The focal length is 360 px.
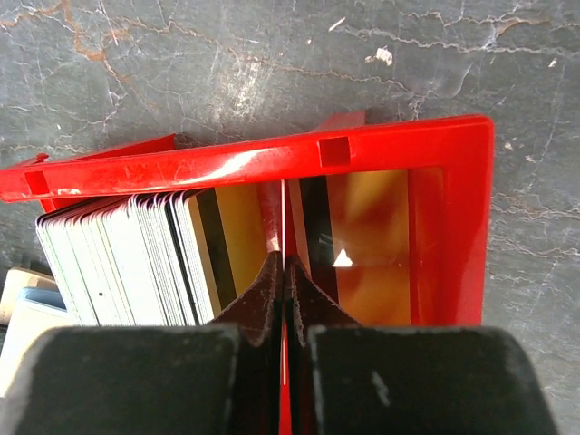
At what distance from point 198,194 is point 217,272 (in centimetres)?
3.2

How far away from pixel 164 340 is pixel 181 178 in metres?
0.07

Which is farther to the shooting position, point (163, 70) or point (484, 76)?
point (163, 70)

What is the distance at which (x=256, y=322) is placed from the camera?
79mm

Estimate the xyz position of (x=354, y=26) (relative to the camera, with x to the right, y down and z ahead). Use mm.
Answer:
(27, -78, 144)

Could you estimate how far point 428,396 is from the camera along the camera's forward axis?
0.03 m

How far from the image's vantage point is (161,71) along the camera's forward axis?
166 millimetres

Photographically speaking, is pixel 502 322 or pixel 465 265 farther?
pixel 502 322

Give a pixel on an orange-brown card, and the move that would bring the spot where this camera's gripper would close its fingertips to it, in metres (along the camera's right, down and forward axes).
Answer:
[377, 245], offset (0.043, -0.005, 0.016)

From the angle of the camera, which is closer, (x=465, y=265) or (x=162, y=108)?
(x=465, y=265)

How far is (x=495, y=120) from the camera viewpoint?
146mm

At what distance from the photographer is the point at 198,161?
0.10 m

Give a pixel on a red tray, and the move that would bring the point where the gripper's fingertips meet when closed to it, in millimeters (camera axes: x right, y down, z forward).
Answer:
[272,159], offset (-2, -33, -57)

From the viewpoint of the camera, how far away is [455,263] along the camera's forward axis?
9.6 centimetres

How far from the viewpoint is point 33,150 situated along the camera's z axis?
0.20 meters

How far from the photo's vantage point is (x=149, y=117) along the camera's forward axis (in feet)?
0.57

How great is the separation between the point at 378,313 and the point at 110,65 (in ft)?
0.59

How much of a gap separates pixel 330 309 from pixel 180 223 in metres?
0.06

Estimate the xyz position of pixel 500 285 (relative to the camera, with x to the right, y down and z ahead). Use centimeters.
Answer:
(10.2, 3.2, 16.9)
